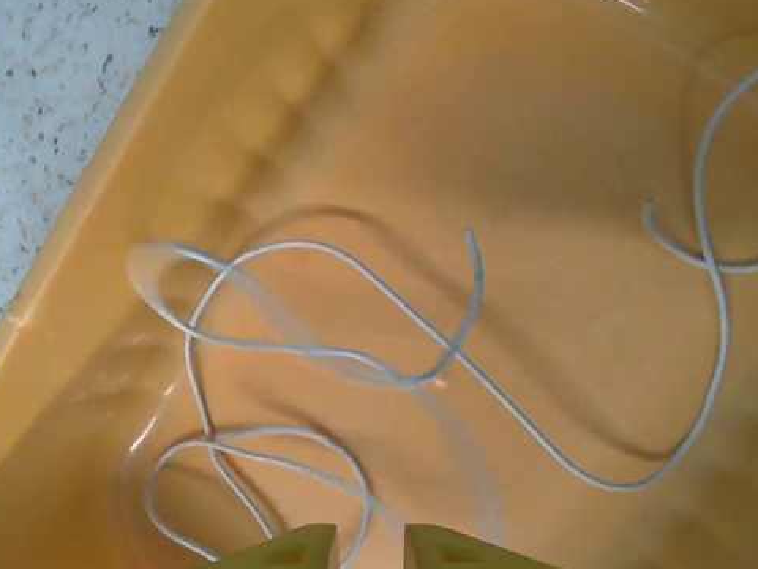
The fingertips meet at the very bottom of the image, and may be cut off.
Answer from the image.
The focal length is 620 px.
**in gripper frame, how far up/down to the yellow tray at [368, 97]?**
0.053m up

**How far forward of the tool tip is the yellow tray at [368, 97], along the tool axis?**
~0.111m

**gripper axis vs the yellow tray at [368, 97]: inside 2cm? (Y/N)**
N

